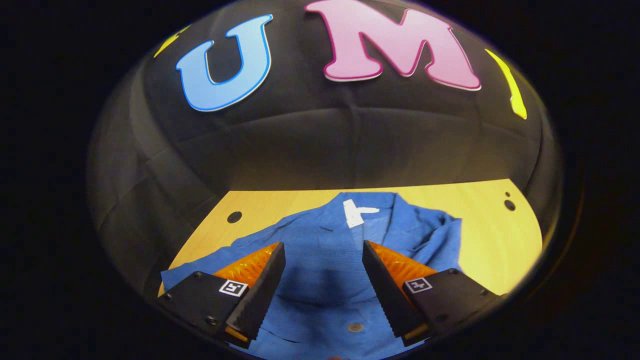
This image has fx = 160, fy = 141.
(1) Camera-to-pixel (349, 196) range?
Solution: 43.5 centimetres.
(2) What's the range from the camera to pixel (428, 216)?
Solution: 31.0 centimetres.
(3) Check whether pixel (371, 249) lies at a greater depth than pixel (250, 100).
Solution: No.
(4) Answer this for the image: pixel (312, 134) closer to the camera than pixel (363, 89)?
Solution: No.
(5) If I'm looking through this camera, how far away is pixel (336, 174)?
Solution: 44.7 centimetres.
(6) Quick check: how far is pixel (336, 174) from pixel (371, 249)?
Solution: 33.4 centimetres.
